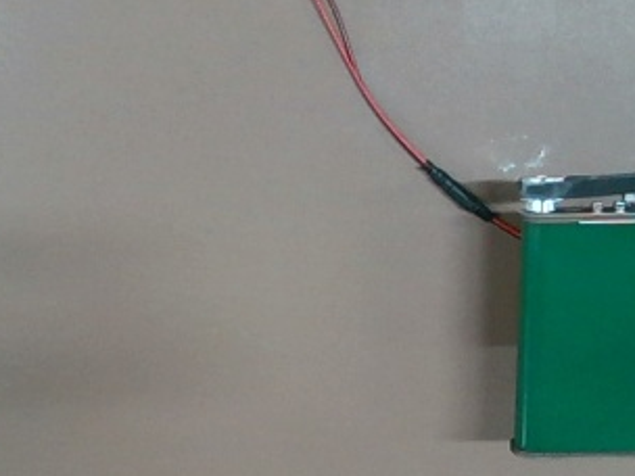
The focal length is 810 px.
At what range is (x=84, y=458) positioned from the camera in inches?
23.12

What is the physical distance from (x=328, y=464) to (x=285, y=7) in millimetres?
326

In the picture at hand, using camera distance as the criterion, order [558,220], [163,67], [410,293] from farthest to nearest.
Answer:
[410,293], [163,67], [558,220]

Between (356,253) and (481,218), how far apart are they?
8.8cm

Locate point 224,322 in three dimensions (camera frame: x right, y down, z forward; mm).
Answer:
(-67, 60, 573)

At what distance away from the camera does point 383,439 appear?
595 mm

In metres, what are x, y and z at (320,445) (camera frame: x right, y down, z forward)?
(0.001, 0.153, 0.593)

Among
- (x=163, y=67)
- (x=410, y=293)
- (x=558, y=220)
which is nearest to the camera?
(x=558, y=220)

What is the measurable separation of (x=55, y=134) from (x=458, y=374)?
0.330 metres

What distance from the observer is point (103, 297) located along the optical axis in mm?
566

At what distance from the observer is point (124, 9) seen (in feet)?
1.743

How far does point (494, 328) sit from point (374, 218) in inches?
4.59

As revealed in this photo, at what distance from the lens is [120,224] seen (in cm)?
55.7

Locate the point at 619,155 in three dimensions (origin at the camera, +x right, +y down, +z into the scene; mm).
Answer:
(202, -55, 564)

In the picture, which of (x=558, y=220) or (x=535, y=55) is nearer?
(x=558, y=220)

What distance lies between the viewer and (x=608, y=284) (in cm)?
50.8

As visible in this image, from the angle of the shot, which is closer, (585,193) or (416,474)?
(585,193)

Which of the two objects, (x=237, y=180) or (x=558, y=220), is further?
(x=237, y=180)

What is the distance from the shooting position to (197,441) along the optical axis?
589 millimetres

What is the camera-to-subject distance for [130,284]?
565mm

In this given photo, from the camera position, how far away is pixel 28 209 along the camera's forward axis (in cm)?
55.2

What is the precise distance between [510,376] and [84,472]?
0.321 meters

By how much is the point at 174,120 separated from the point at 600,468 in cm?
39.7
